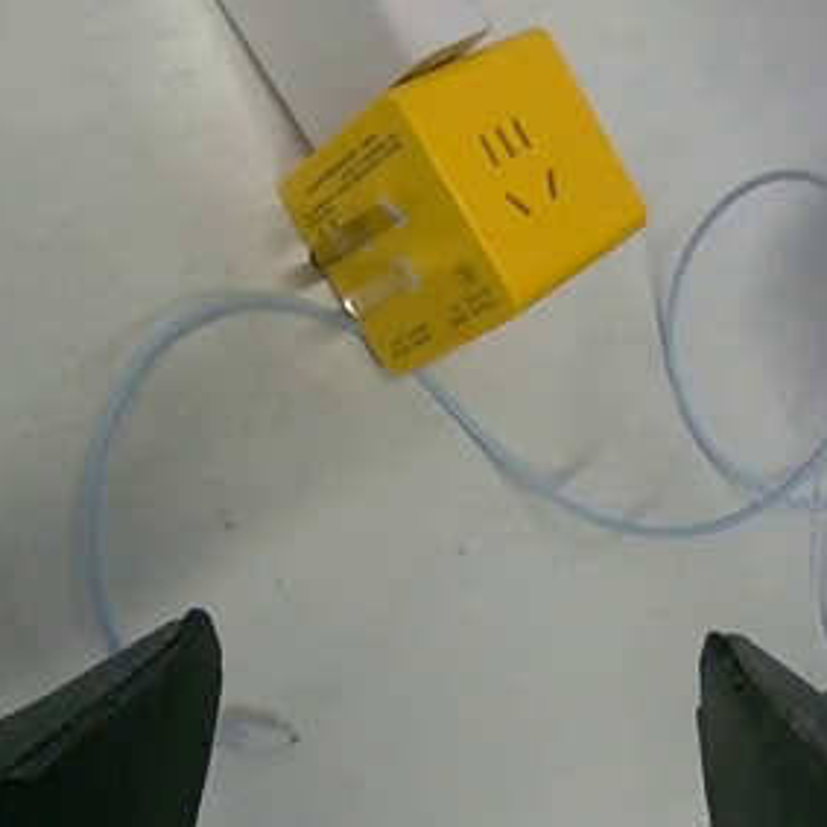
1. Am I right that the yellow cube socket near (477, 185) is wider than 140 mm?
Nope.
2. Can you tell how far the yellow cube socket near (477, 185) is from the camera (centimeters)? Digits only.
26.8
